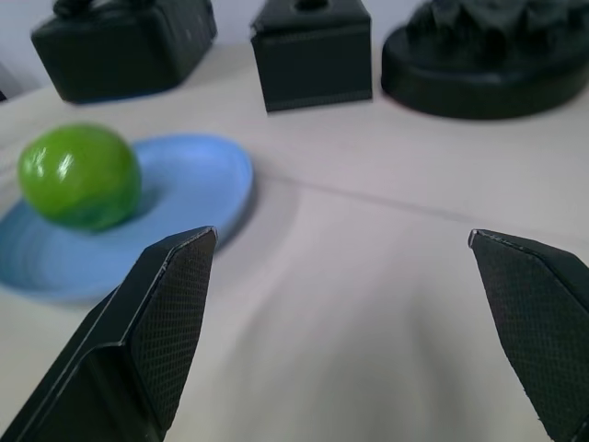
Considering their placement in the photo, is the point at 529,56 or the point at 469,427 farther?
the point at 529,56

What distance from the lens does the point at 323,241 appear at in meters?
0.230

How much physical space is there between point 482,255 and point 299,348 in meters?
0.103

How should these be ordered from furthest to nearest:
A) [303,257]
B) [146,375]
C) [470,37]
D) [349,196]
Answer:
[470,37]
[349,196]
[303,257]
[146,375]

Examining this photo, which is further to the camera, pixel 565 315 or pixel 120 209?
pixel 120 209

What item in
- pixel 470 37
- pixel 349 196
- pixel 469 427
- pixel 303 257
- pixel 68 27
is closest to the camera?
pixel 469 427

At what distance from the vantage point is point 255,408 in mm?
153

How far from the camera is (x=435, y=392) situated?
0.145 m

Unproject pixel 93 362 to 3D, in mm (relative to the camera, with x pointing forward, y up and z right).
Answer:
(56, -22, -30)

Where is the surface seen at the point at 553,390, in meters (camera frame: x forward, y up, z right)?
(0.069, -0.032, 0.050)

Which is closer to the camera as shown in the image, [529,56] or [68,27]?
[529,56]

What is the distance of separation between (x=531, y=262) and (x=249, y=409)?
0.125 meters

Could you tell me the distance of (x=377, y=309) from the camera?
0.599ft

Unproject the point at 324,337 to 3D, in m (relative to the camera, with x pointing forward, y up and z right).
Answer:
(0.177, -0.057, 0.017)

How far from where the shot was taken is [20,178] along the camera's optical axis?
229 millimetres

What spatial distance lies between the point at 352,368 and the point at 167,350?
11.2cm

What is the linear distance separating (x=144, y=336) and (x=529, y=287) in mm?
77

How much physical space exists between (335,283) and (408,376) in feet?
0.208

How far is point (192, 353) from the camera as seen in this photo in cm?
8.2

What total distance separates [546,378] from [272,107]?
370 millimetres

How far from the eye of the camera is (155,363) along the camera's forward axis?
0.065 m

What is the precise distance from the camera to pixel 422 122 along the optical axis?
13.31 inches

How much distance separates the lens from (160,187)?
298 millimetres
